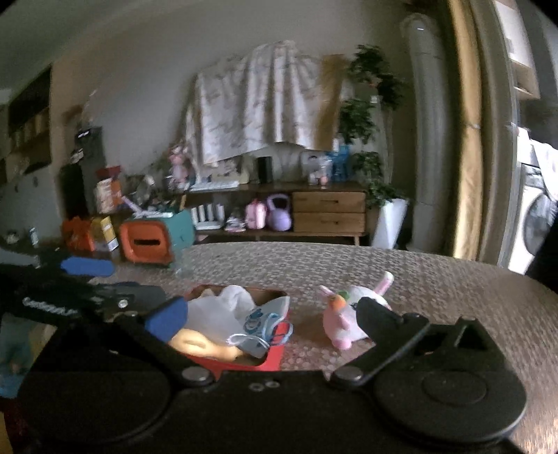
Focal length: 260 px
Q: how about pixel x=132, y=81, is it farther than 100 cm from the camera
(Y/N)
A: Y.
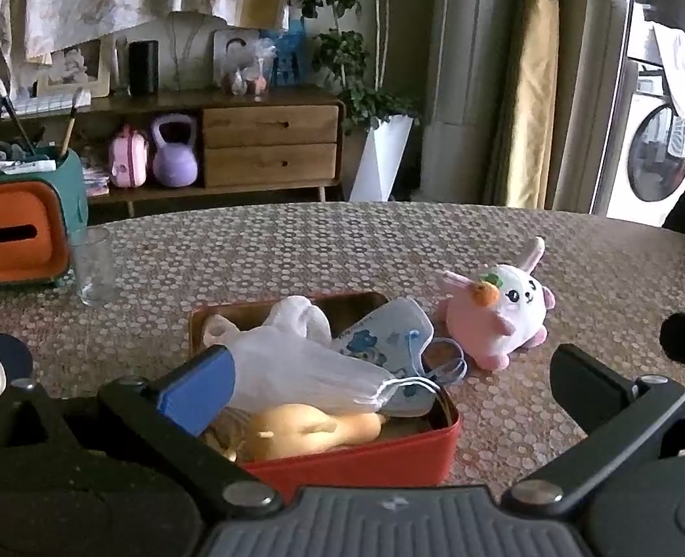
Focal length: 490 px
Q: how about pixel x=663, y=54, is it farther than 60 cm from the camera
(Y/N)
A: Y.
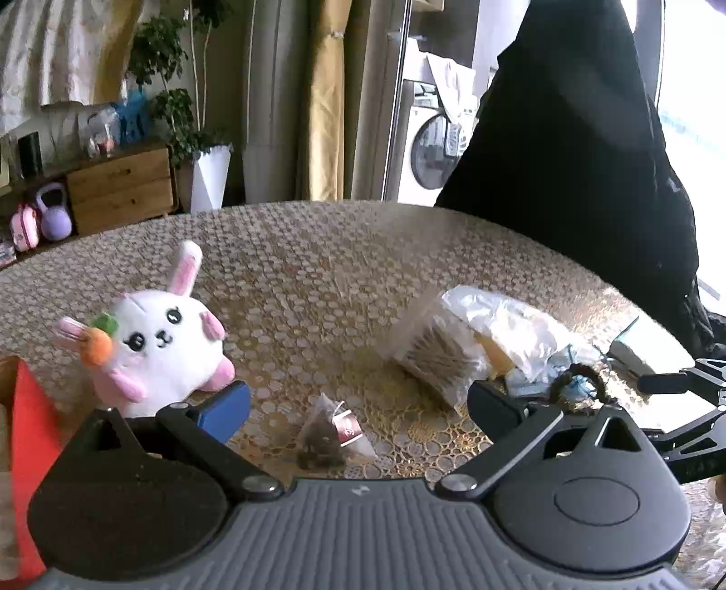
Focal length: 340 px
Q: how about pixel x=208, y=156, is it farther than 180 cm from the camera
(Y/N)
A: N.
